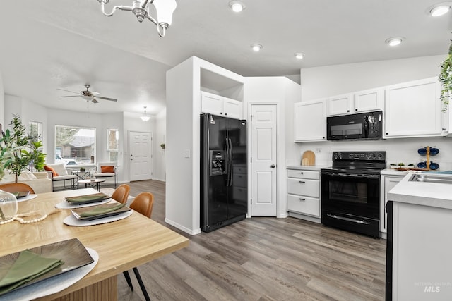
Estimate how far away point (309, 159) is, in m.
4.000
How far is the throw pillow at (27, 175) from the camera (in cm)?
442.6
